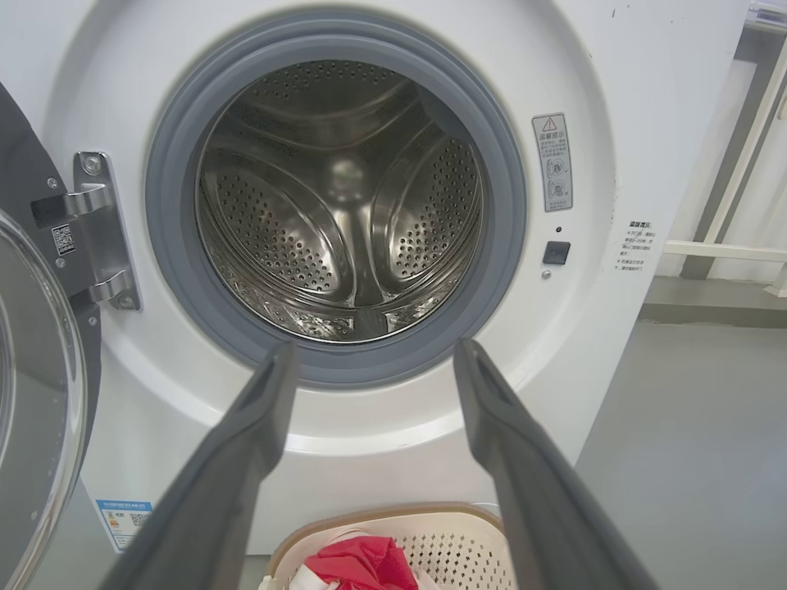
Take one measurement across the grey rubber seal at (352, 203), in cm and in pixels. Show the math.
True size ≈ 33.9 cm
Opposite edges: (155, 135), (517, 261)
Size in the image = √((517 - 155)² + (261 - 135)²) = 383 px
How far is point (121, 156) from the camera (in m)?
0.327
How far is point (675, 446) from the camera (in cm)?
85.9
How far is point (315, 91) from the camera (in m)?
0.611
